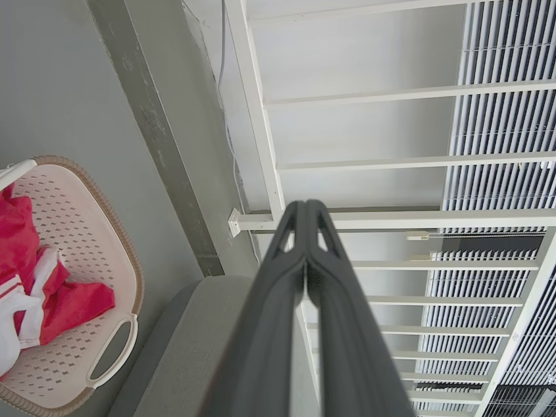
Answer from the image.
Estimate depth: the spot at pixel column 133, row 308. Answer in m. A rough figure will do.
0.51

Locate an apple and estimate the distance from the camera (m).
Not in the image.

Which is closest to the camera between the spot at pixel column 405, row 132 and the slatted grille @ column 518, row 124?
slatted grille @ column 518, row 124

